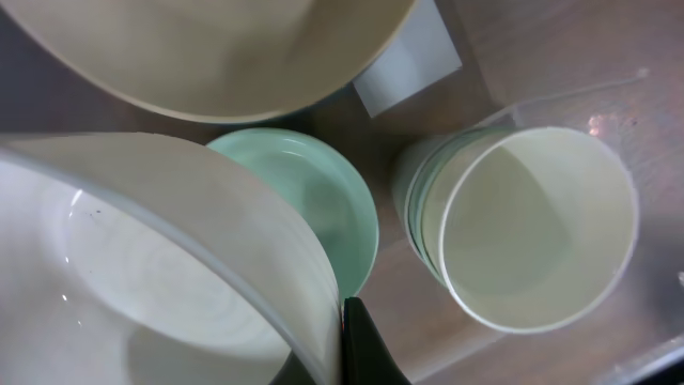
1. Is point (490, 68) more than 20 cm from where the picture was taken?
Yes
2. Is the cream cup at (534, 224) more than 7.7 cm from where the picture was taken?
Yes
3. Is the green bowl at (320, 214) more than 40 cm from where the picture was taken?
No
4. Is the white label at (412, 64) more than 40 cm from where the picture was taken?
No
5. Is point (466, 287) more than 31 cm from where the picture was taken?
No
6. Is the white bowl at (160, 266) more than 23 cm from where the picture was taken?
No
